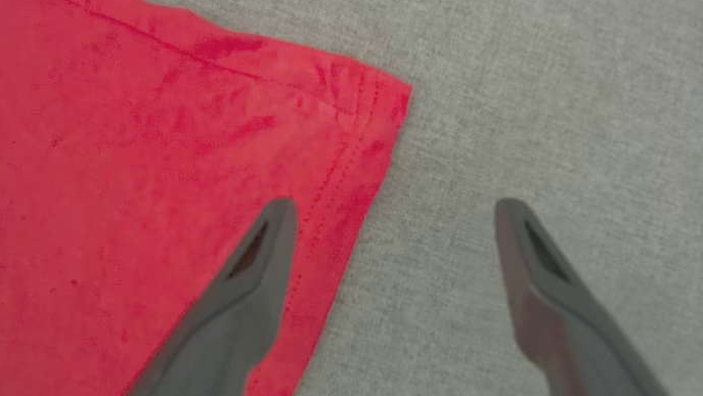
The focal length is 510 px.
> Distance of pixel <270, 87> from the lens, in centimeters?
16.8 cm
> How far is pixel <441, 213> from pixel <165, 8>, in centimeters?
11.5 cm
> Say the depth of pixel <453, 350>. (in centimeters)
17.1 cm
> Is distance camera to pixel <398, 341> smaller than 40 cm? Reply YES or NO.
YES
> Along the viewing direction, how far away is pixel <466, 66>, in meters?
0.174 m
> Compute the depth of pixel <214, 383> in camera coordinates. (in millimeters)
71 mm
